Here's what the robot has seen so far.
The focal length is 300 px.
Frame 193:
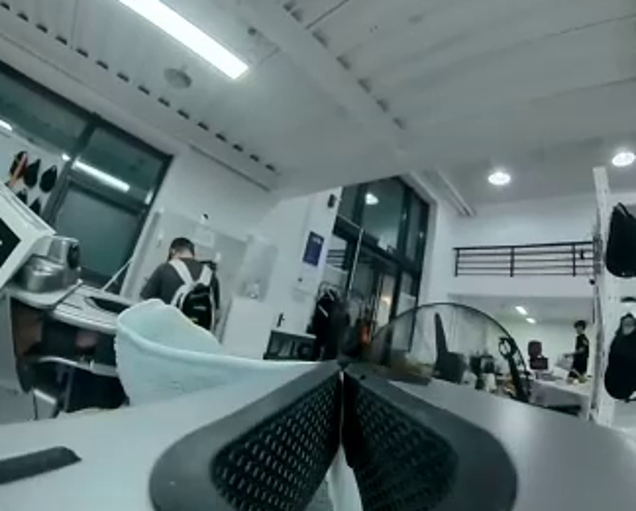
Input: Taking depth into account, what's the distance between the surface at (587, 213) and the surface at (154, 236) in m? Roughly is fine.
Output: 7.8 metres
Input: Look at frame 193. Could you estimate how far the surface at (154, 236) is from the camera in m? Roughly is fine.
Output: 2.4 metres
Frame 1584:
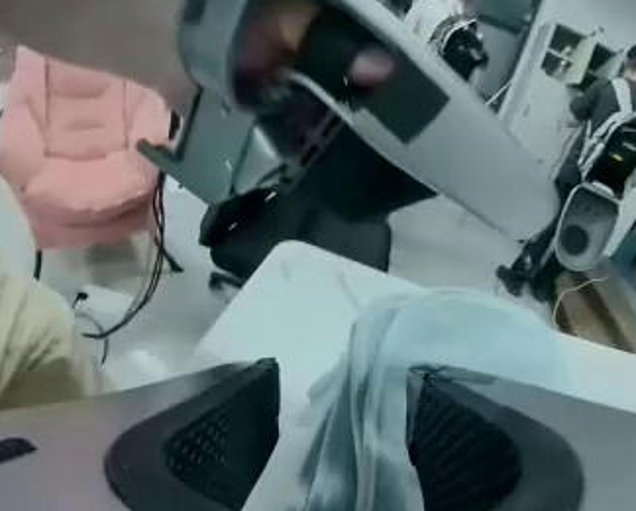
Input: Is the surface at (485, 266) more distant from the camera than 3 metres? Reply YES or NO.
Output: NO
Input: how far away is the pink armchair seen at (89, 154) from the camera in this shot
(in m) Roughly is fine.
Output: 1.0 metres
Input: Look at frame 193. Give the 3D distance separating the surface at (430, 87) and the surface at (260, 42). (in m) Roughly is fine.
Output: 1.2 metres
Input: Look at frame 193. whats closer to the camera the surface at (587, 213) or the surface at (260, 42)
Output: the surface at (260, 42)
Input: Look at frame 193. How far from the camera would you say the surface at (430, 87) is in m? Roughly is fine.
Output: 1.8 metres
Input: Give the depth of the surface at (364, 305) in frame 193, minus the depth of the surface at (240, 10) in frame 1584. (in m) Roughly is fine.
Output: 5.2 metres
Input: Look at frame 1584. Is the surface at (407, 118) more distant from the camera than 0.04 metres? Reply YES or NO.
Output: YES
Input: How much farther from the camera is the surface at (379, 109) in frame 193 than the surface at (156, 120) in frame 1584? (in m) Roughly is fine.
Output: 1.0 metres
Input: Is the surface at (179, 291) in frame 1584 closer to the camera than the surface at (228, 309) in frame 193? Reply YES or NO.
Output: YES
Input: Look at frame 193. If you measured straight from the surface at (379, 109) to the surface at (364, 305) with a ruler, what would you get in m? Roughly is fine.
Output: 3.8 metres
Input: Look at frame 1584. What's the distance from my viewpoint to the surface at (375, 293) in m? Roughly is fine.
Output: 0.3 metres
